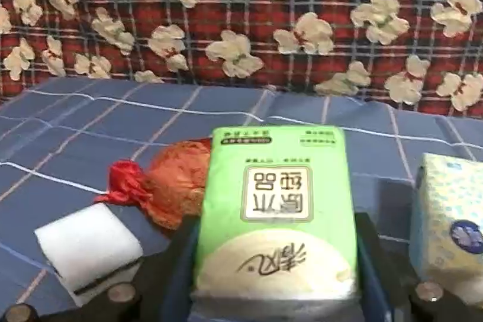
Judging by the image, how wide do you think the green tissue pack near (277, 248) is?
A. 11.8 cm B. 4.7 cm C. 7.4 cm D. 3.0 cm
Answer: B
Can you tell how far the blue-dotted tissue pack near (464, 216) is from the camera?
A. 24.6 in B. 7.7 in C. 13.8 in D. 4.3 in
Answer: B
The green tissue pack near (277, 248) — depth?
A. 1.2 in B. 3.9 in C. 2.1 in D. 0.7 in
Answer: B
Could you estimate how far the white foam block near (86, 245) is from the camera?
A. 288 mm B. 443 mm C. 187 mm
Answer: C
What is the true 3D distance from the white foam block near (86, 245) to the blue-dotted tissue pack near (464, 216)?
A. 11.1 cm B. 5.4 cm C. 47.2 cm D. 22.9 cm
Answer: D
